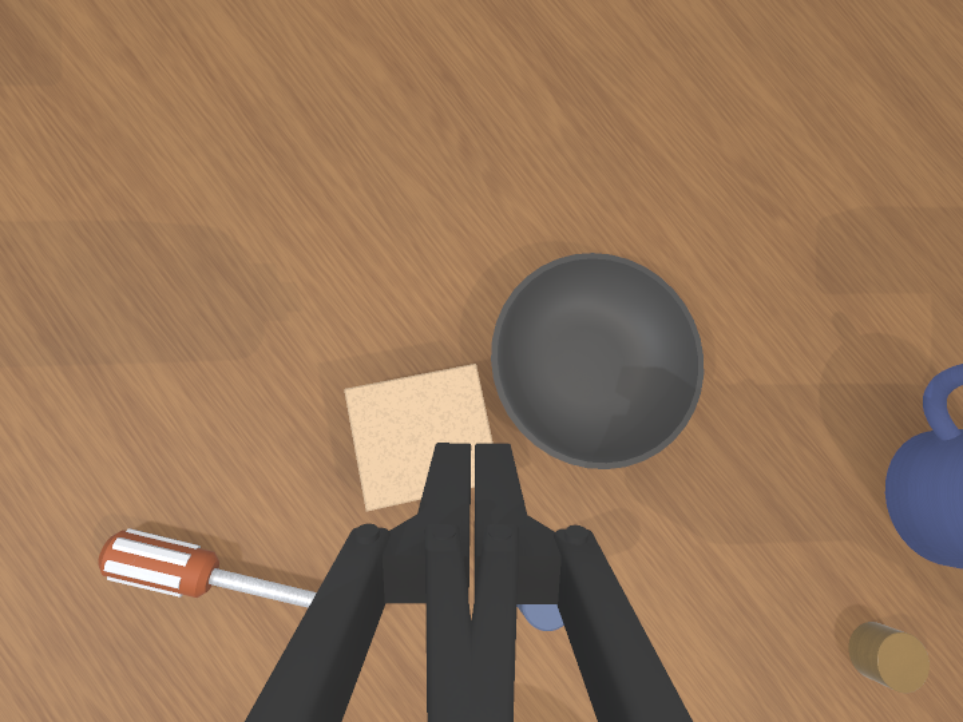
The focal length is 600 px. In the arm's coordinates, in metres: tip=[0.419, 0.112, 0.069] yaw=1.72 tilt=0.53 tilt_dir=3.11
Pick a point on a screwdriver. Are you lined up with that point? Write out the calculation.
Screwdriver: pixel (181, 568)
Where the gripper would land: (446, 461)
Offset right in the picture ≈ -0.114 m
Offset up in the picture ≈ -0.048 m
Picture right, in the arm's axes = (cos(yaw), sin(yaw)) = (cos(1.72), sin(1.72)) = (-0.149, 0.989)
Picture up, in the arm's axes = (-sin(yaw), cos(yaw)) = (-0.989, -0.149)
Move = offset right × picture right + offset up × picture up = -0.114 × (-0.149, 0.989) + (-0.048) × (-0.989, -0.149) = (0.064, -0.106) m
New position = tip + move = (0.419, 0.112) + (0.064, -0.106) = (0.483, 0.006) m
Distance to move = √(0.064² + (-0.106)²) = 0.124 m
Lined up (within 0.02 m)? 0.124 ≥ 0.02, so no
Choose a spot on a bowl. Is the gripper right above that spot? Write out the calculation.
Bowl: pixel (597, 361)
Where the gripper would land: (446, 461)
Offset right in the picture ≈ 0.080 m
Offset up in the picture ≈ 0.052 m
Picture right, in the arm's axes = (cos(yaw), sin(yaw)) = (cos(1.72), sin(1.72)) = (-0.149, 0.989)
Picture up, in the arm's axes = (-sin(yaw), cos(yaw)) = (-0.989, -0.149)
Move = offset right × picture right + offset up × picture up = 0.080 × (-0.149, 0.989) + 0.052 × (-0.989, -0.149) = (-0.063, 0.071) m
New position = tip + move = (0.419, 0.112) + (-0.063, 0.071) = (0.356, 0.183) m
Distance to move = √((-0.063)² + 0.071²) = 0.095 m
Lined up (within 0.02 m)? 0.095 ≥ 0.02, so no
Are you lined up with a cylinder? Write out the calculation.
Cylinder: pixel (890, 657)
Where the gripper would land: (446, 461)
Offset right in the picture ≈ 0.218 m
Offset up in the picture ≈ -0.092 m
Picture right, in the arm's axes = (cos(yaw), sin(yaw)) = (cos(1.72), sin(1.72)) = (-0.149, 0.989)
Picture up, in the arm's axes = (-sin(yaw), cos(yaw)) = (-0.989, -0.149)
Move = offset right × picture right + offset up × picture up = 0.218 × (-0.149, 0.989) + (-0.092) × (-0.989, -0.149) = (0.059, 0.229) m
New position = tip + move = (0.419, 0.112) + (0.059, 0.229) = (0.478, 0.341) m
Distance to move = √(0.059² + 0.229²) = 0.236 m
Lined up (within 0.02 m)? 0.236 ≥ 0.02, so no
